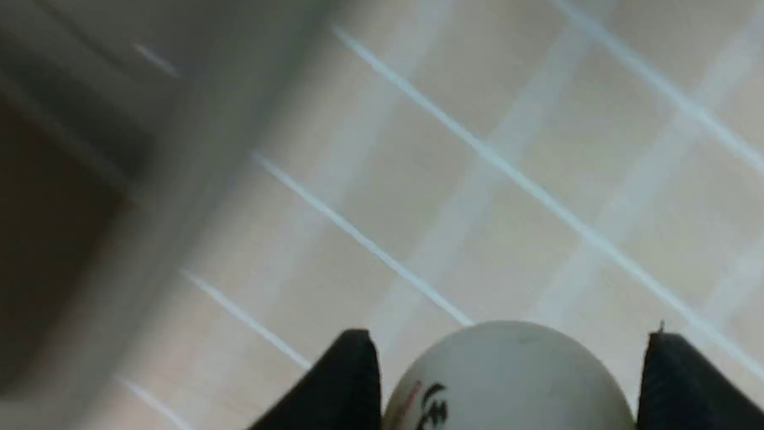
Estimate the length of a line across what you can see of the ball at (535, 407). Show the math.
Actual size ≈ 3.5 cm
Edge pixels: (387, 407), (629, 407)
Size in the image = 629 - 387 = 242 px
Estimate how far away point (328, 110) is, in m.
0.25
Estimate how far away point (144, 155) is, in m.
0.26
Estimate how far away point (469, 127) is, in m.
0.24
